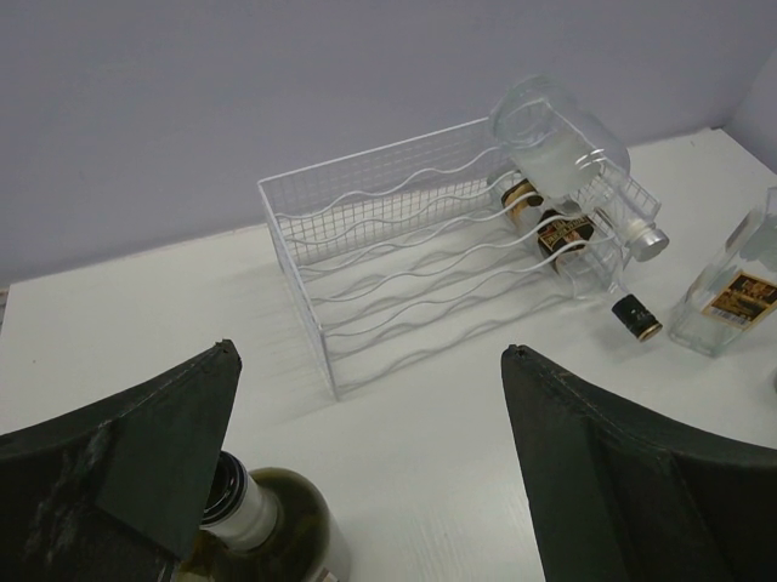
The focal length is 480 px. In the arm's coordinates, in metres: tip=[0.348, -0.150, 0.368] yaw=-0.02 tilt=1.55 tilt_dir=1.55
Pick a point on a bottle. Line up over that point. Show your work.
Bottle: at (268, 528)
Spot straight below the gripper: (380, 560)
Offset right in the picture ≈ -0.053 m
Offset up in the picture ≈ -0.023 m (measured in the arm's xy plane; from this camera angle, the point appears above the landing spot)
Picture right, in the arm's axes = (cos(yaw), sin(yaw)) = (cos(-0.02), sin(-0.02)) = (1.000, -0.020)
Picture up, in the arm's axes = (-sin(yaw), cos(yaw)) = (0.020, 1.000)
Move = offset right × picture right + offset up × picture up = -0.053 × (1.000, -0.020) + (-0.023) × (0.020, 1.000) = (-0.053, -0.022) m
Goal = tip + move = (0.348, -0.150) + (-0.053, -0.022) = (0.295, -0.172) m
Length of the move = √((-0.053)² + (-0.022)²) = 0.057 m
Already lined up (within 0.02 m)? 0.057 ≥ 0.02, so no
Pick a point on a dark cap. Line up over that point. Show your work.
Dark cap: at (640, 321)
Spot straight below the gripper: (380, 560)
Offset right in the picture ≈ 0.276 m
Offset up in the picture ≈ 0.214 m
Picture right, in the arm's axes = (cos(yaw), sin(yaw)) = (cos(-0.02), sin(-0.02)) = (1.000, -0.020)
Picture up, in the arm's axes = (-sin(yaw), cos(yaw)) = (0.020, 1.000)
Move = offset right × picture right + offset up × picture up = 0.276 × (1.000, -0.020) + 0.214 × (0.020, 1.000) = (0.280, 0.208) m
Goal = tip + move = (0.348, -0.150) + (0.280, 0.208) = (0.628, 0.058) m
Length of the move = √(0.280² + 0.208²) = 0.349 m
Already lined up (within 0.02 m)? 0.349 ≥ 0.02, so no
